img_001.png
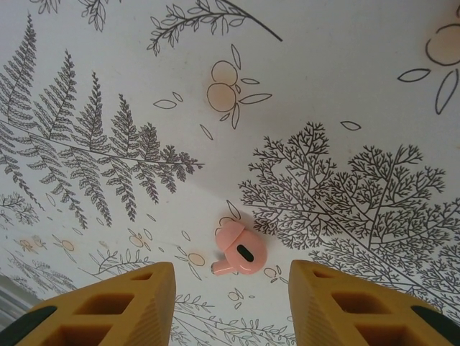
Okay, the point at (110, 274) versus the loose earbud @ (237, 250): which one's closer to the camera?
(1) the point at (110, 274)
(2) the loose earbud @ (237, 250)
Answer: 2
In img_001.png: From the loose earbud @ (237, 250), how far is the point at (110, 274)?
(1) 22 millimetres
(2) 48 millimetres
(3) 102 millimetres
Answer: 3
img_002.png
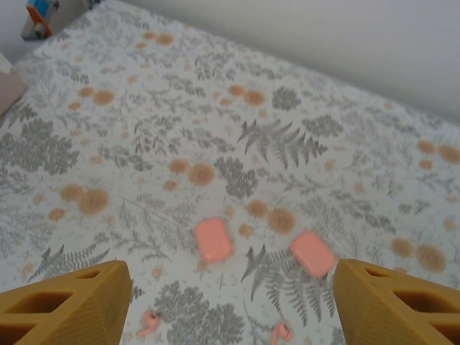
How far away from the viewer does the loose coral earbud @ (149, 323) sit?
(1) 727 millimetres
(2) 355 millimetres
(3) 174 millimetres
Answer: 2
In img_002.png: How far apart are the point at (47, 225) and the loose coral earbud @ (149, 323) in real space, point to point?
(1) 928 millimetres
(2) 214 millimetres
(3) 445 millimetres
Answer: 2
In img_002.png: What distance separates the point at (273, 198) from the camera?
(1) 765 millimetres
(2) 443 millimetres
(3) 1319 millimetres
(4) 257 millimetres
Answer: 2
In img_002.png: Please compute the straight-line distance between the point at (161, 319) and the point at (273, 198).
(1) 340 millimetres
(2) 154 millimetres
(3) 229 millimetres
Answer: 3
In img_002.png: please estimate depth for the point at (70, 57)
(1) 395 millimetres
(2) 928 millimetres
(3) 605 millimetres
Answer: 3
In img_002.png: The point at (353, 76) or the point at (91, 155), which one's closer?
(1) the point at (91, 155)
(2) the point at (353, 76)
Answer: 1
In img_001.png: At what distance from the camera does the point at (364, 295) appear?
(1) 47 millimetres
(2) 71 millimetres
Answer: 2
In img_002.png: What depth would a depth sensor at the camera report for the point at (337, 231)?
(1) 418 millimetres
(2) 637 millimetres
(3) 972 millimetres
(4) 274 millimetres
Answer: 1
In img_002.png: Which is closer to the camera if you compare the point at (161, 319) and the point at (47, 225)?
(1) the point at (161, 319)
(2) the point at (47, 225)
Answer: 1
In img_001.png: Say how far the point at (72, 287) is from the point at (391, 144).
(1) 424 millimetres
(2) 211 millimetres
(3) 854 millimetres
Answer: 2
